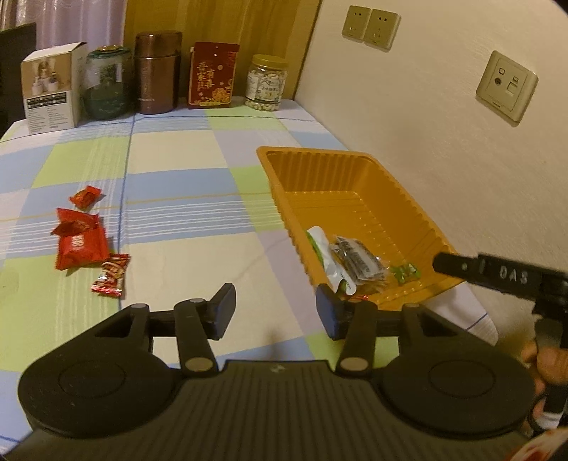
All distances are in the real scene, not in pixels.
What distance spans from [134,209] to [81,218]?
0.079m

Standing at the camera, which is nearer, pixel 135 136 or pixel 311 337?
pixel 311 337

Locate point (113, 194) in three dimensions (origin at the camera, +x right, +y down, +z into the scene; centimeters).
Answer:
(-23.6, -4.4, 33.4)

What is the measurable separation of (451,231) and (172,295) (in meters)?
0.418

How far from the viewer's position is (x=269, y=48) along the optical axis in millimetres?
614

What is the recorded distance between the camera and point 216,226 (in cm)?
33.1

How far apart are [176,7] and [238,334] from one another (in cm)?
68.5

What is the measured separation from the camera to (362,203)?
0.432 m

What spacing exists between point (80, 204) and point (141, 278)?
151 millimetres

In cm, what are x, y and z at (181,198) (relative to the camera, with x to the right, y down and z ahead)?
(-13.2, -3.6, 35.4)

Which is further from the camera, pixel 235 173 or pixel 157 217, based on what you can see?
pixel 235 173

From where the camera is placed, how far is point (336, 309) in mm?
104

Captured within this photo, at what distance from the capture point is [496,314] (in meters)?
0.292

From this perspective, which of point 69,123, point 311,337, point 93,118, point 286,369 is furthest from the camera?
point 93,118

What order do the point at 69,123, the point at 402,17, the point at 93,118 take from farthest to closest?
the point at 93,118, the point at 69,123, the point at 402,17

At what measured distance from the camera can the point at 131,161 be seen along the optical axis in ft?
1.293

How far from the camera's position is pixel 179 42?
460 millimetres

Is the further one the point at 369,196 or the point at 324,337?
the point at 369,196

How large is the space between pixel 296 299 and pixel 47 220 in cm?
34.7

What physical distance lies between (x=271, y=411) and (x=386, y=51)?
1.915ft

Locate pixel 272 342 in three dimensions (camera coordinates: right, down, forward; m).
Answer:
(-0.003, 0.112, 0.236)

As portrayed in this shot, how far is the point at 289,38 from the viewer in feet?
1.993

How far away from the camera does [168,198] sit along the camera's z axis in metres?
0.349
